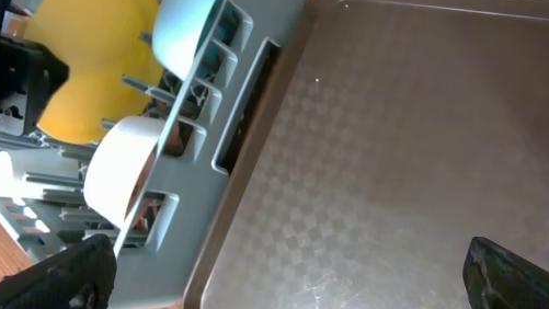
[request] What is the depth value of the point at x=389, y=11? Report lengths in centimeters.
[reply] 33.4 centimeters
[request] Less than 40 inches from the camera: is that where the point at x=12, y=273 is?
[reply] Yes
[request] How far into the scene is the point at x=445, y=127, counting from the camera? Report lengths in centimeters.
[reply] 28.9 centimeters
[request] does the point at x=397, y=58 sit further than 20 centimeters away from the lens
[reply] Yes
